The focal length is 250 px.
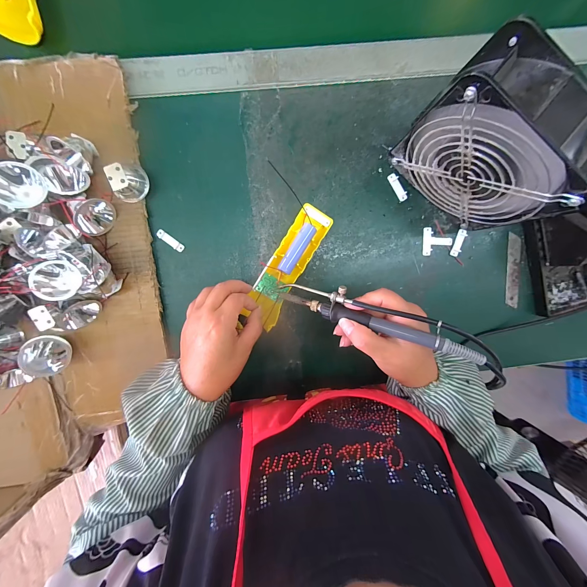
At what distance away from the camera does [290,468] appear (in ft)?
0.688

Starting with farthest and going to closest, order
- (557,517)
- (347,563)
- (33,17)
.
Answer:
(33,17) → (557,517) → (347,563)

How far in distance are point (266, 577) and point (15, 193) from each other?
1.296 ft

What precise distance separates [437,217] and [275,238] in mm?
217

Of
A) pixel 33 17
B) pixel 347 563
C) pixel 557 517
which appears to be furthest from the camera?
pixel 33 17

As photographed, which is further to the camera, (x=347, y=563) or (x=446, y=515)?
(x=446, y=515)

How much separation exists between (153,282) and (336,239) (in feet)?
0.789

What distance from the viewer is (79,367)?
330 millimetres

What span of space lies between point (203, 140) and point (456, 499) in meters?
0.435

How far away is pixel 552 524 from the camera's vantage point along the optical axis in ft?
0.687

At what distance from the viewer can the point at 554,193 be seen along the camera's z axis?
0.207m

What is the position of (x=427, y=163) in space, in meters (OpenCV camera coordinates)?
(0.146, -0.142, 0.274)

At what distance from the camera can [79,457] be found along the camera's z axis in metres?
0.336

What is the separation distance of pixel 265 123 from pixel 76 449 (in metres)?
0.490

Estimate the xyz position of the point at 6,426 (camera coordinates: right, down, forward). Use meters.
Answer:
(-0.366, 0.170, 0.320)

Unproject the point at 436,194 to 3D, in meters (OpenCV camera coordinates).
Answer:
(0.174, -0.120, 0.307)

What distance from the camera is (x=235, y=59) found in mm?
298

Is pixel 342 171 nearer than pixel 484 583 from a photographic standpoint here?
No

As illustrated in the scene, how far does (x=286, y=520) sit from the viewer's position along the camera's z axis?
177mm

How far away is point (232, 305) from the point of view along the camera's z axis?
0.258 metres

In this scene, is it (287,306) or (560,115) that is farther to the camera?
(287,306)

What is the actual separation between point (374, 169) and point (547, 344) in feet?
1.441

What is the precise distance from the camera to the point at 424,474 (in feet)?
0.667
